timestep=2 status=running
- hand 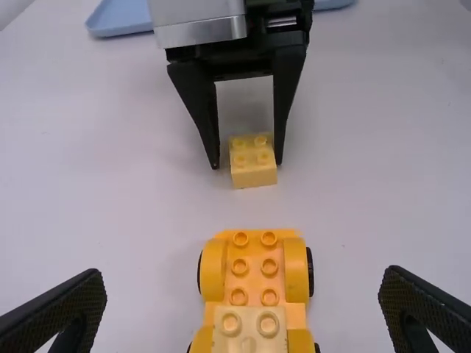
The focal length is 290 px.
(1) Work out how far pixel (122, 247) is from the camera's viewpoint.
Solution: Depth: 7.8 inches.
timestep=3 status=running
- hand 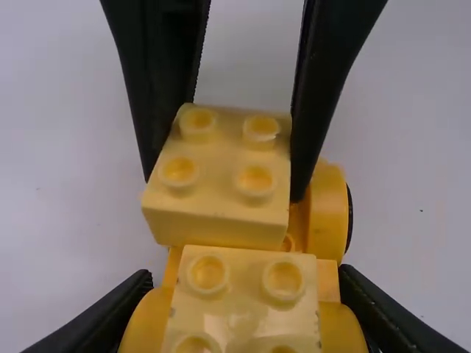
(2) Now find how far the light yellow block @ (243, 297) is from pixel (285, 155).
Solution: Somewhere around 1.4 inches.
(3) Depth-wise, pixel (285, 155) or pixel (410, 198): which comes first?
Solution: Pixel (285, 155) is closer.
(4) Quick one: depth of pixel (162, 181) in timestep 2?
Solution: 9.0 inches, roughly.
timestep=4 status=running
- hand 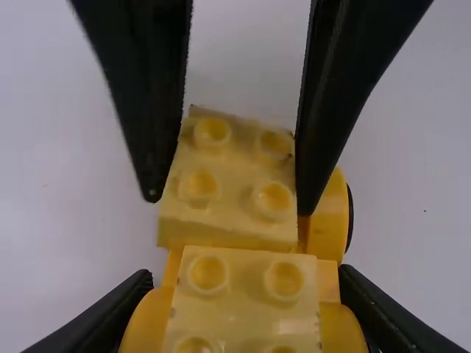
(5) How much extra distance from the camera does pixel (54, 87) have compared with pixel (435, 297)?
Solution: About 2.7 inches further away.
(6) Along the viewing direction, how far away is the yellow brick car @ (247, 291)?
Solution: The camera is 2.5 inches from the yellow brick car @ (247, 291).
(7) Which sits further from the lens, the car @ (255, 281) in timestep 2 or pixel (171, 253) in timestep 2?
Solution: It's pixel (171, 253) in timestep 2.
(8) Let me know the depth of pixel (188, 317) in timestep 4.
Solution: About 2.4 inches.
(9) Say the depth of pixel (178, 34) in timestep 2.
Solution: 5.7 inches or so.
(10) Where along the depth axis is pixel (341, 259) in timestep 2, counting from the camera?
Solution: Approximately 6.8 inches.
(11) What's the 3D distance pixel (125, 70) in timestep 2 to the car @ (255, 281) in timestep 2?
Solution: About 12.0 inches, straight-line.
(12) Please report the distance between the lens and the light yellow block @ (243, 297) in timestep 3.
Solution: About 2.4 inches.
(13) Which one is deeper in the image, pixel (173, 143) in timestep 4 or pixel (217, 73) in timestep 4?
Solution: That's pixel (217, 73) in timestep 4.
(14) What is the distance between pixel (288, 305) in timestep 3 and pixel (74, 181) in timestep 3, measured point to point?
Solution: Somewhere around 4.4 inches.
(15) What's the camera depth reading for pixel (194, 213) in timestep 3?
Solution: I'd estimate 2.5 inches.
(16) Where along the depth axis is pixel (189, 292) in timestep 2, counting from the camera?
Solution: Looks like 6.8 inches.
